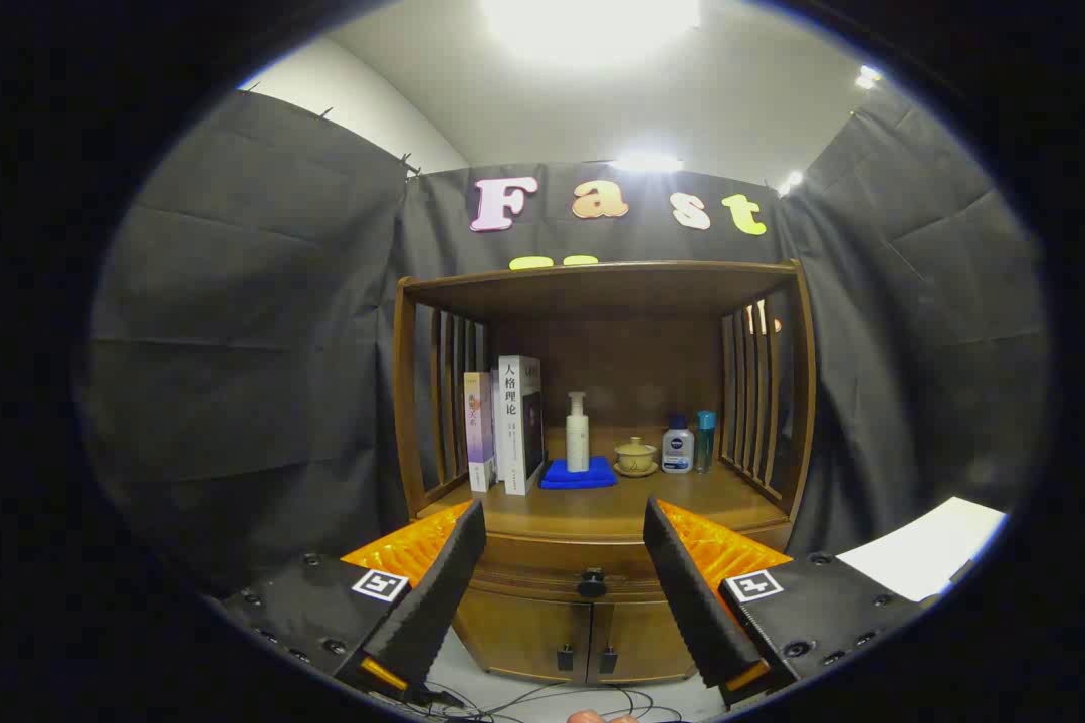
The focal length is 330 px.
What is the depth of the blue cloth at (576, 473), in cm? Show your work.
Physical span ≈ 12.8 cm
Opposite edges: (543, 477), (612, 470)
Apparent span = sqrt((612 - 543)^2 + (477 - 470)^2) = 69 px
Depth = focal length * physical span / apparent span = 330 * 12.8 / 69 = 61.2 cm
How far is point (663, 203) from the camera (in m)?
1.312
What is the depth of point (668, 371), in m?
0.704
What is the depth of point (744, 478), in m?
0.513
